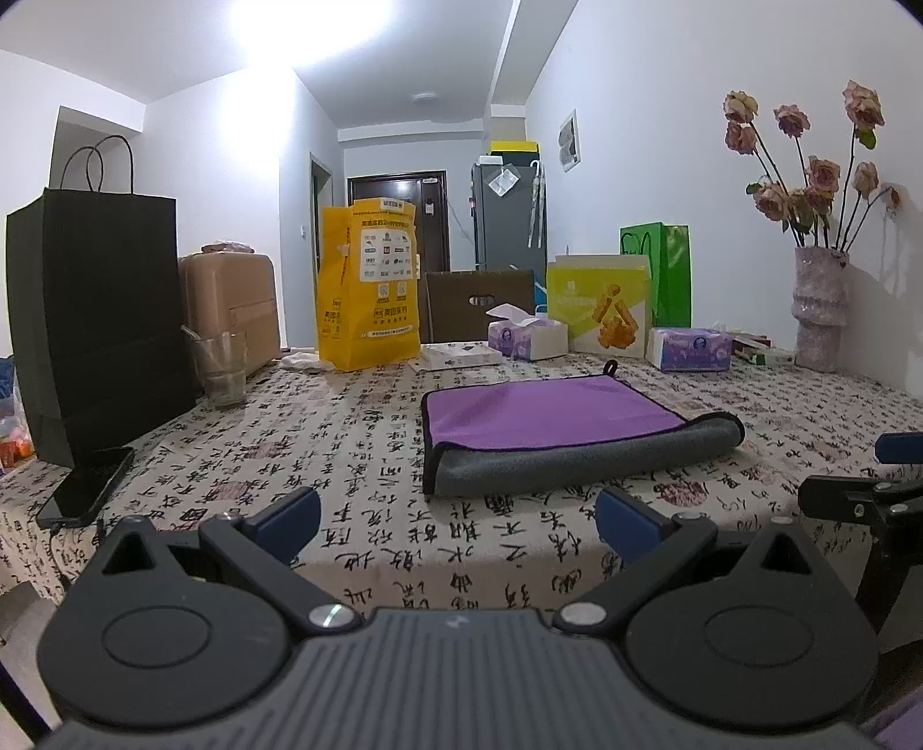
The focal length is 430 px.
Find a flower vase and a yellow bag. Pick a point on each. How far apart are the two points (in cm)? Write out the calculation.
Flower vase: at (822, 300), depth ≈ 57.0 cm
Yellow bag: at (367, 280), depth ≈ 71.6 cm
Difference across the image ≈ 82.6 cm
Depth difference = 71.6 - 57.0 = 14.6 cm
Total distance = √(difference across the image² + depth difference²) = √(82.6² + 14.6²) = 83.9 cm
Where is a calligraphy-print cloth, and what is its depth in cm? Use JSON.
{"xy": [344, 433], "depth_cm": 45.6}
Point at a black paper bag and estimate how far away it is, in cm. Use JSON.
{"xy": [101, 350], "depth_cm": 37.8}
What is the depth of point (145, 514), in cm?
27.2
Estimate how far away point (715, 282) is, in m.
1.144
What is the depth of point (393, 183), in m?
4.753
